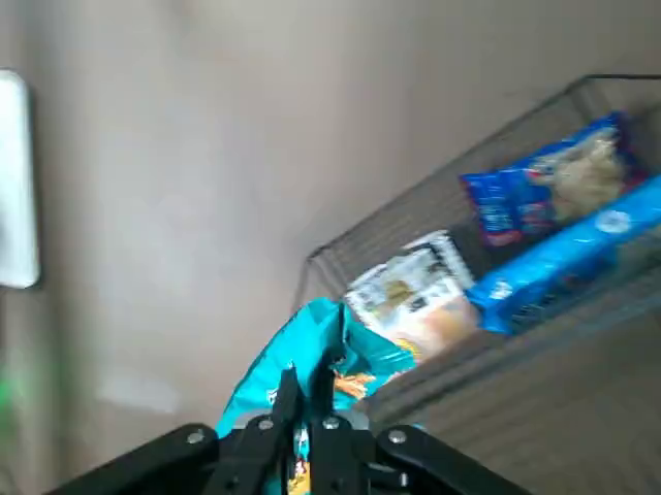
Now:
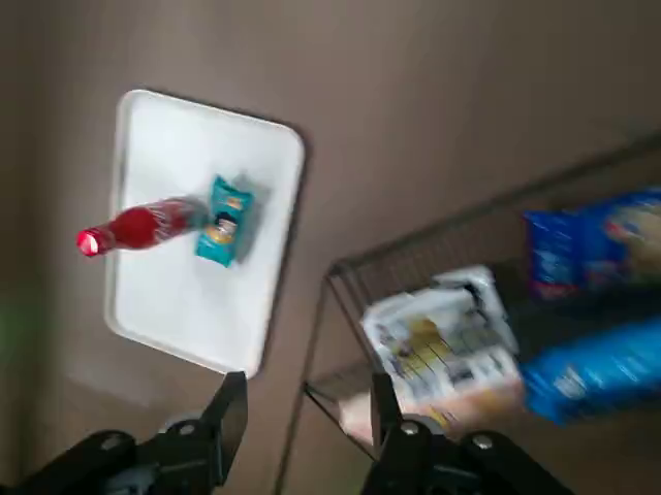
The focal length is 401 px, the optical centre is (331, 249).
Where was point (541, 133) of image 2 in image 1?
[467, 110]
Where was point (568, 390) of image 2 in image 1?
[501, 295]
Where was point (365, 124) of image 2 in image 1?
[322, 127]
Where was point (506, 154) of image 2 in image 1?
[442, 131]
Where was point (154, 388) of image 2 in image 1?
[176, 393]
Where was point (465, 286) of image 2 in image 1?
[426, 246]
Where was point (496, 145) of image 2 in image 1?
[432, 126]
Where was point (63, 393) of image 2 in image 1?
[95, 413]
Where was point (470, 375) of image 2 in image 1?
[424, 303]
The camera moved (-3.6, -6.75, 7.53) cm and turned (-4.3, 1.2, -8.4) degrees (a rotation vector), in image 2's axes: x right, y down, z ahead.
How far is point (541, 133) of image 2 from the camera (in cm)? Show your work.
Match in image 1: (467, 110)
Lens distortion: small
With the camera's turn undone = (467, 110) rotated by (4.3, -1.2, 8.4) degrees = (483, 98)
Parallax in x = 483 − 541 = -58 px
Pixels from centre = 483 − 331 = 152 px
Depth = (focal length × move right − pixels from centre × move ahead) ÷ parallax = (401 × (-3.6) − 152 × 7.53) ÷ (-58) = (-1443.6 − 1144.56) ÷ (-58) = -2588.16 ÷ (-58) = 44.6 cm
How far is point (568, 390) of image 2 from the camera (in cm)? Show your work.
Match in image 1: (501, 295)
Lens distortion: small
With the camera's turn undone = (501, 295) rotated by (4.3, -1.2, 8.4) degrees = (484, 288)
Parallax in y = 288 − 390 = -102 px
Pixels from centre = 288 − 249 = 39 px
Depth = (focal length × move down − pixels from centre × move ahead) ÷ parallax = (401 × (-6.75) − 39 × 7.53) ÷ (-102) = (-2706.75 − 293.67) ÷ (-102) = -3000.42 ÷ (-102) = 29.4 cm
